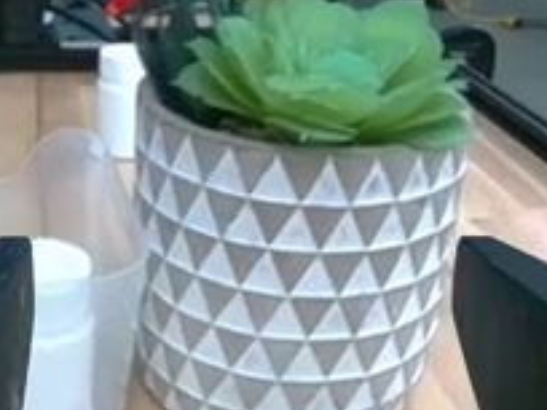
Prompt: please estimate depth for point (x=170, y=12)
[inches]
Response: 13.1

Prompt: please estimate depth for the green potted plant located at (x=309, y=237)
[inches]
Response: 12.0

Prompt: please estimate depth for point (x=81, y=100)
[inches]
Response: 26.8

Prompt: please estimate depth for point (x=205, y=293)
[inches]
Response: 12.8

